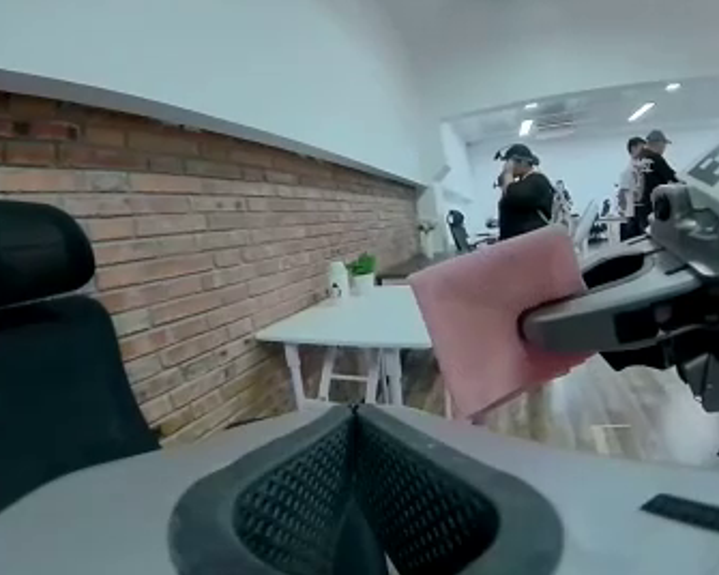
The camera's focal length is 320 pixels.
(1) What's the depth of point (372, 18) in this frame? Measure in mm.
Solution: 2067 mm from the camera.
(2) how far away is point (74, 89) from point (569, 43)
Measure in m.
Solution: I'd say 3.940 m.
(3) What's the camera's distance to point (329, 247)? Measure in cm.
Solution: Roughly 165.2 cm from the viewpoint.
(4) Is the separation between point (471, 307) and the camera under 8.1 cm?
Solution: No.
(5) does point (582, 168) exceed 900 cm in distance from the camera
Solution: No.
